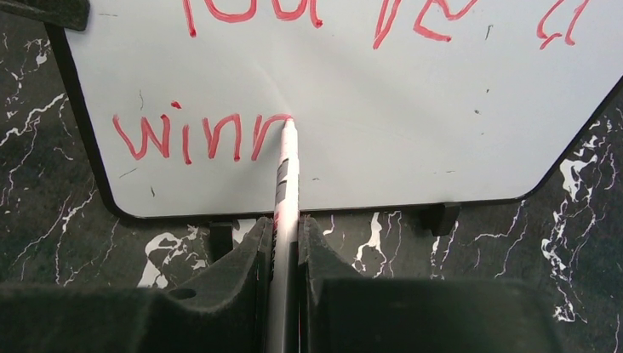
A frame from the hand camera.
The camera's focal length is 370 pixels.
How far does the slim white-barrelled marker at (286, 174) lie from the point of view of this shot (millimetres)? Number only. 161
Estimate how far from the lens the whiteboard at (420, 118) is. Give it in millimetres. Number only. 205
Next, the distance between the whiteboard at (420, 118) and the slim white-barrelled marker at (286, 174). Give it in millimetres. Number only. 90
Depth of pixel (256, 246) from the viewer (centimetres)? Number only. 11.1
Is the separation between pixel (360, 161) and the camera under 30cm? yes
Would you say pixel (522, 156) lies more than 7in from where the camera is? yes
